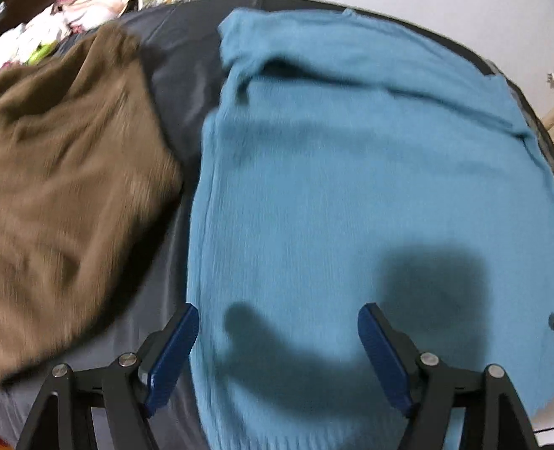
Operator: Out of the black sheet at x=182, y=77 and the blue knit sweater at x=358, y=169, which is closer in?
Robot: blue knit sweater
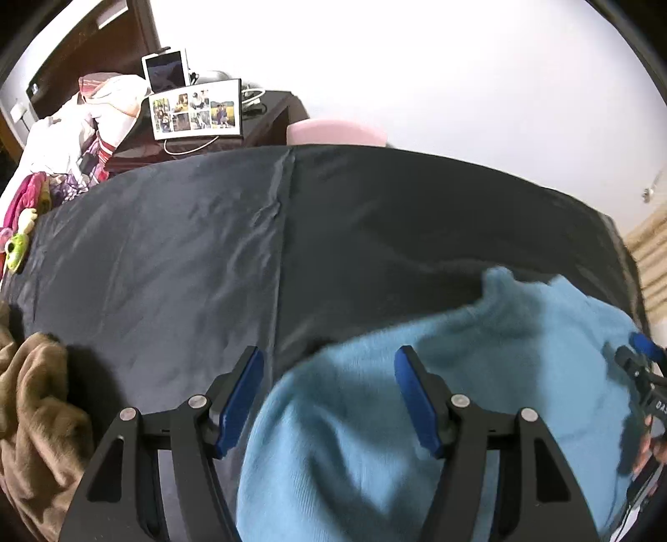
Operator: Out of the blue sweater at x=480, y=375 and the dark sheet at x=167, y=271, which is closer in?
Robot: blue sweater
